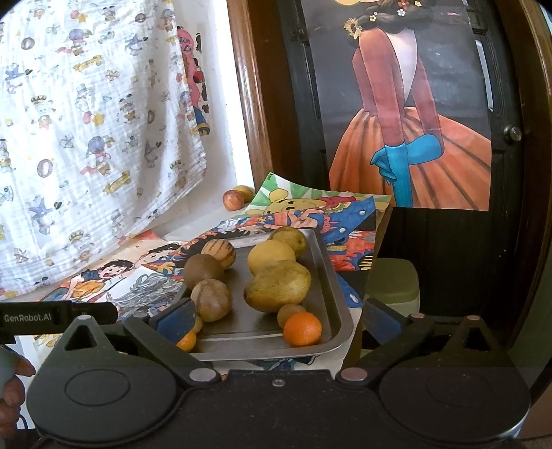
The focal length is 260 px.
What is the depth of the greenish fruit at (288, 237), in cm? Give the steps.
Actual span ≈ 5.0 cm
Edge pixels: (276, 229), (305, 249)
Span in the image = √((305 − 276)² + (249 − 229)²) = 35 px
Distance = focal length × actual span / span in the image = 260 × 5.0 / 35 = 37.1 cm
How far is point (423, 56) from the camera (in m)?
0.577
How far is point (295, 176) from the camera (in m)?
0.904
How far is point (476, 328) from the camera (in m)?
0.066
